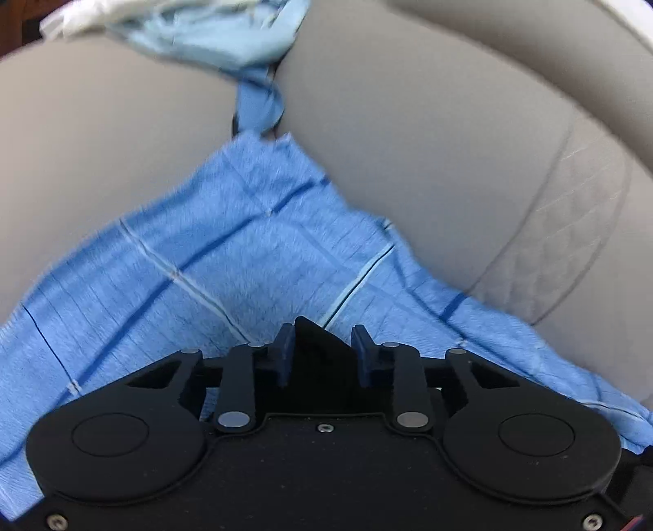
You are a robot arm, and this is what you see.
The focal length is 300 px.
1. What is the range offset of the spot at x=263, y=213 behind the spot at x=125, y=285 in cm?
around 8.3 cm
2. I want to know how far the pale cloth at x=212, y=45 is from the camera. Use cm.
around 23.3 cm
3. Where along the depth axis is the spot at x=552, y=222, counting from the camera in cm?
around 21.2 cm
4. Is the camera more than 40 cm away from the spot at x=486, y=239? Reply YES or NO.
NO
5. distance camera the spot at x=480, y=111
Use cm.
around 21.9 cm
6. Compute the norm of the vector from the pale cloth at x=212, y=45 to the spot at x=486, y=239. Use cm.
around 32.0 cm
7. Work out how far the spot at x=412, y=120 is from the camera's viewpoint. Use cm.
around 24.8 cm
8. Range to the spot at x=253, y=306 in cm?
around 19.8 cm
